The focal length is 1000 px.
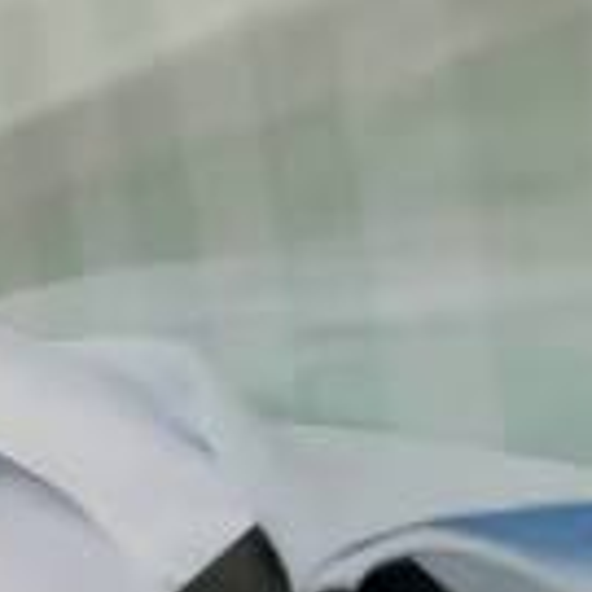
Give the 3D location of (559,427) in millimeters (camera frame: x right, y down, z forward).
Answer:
(68, 34, 258)

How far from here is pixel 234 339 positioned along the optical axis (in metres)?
0.34

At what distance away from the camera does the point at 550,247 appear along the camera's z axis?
253 millimetres

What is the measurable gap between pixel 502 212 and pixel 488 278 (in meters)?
0.02

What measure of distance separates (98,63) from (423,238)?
16.3 centimetres

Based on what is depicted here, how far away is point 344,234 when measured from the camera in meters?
0.30

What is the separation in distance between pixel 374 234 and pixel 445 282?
0.03 metres

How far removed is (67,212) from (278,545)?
0.27 metres

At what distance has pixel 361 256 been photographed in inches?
11.77

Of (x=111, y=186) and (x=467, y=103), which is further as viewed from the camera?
(x=111, y=186)

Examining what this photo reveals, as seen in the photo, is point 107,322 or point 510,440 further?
point 107,322

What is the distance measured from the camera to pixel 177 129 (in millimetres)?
350

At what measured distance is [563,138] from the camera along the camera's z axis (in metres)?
0.25

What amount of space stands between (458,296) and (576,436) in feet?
0.16

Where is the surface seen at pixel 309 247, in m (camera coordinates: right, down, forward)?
(0.004, -0.015, 0.314)

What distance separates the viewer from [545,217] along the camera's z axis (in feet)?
0.83

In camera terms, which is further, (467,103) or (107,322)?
(107,322)

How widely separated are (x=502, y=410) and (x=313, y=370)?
0.233 ft

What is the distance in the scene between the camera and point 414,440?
0.29 meters

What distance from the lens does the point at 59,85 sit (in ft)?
1.32

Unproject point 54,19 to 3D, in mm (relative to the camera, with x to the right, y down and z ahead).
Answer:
(-94, -108, 398)
